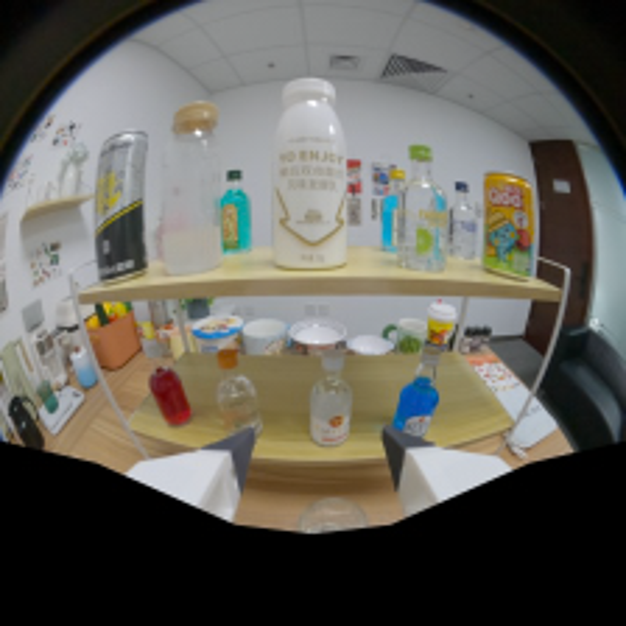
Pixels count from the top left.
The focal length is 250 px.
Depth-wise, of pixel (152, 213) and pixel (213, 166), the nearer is pixel (213, 166).
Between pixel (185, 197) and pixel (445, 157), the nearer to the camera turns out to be pixel (185, 197).
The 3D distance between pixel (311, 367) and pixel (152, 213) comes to 1439 mm.
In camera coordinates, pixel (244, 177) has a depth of 1714 mm.
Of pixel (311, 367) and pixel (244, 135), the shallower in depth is pixel (311, 367).
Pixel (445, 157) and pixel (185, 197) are 2318 mm apart.
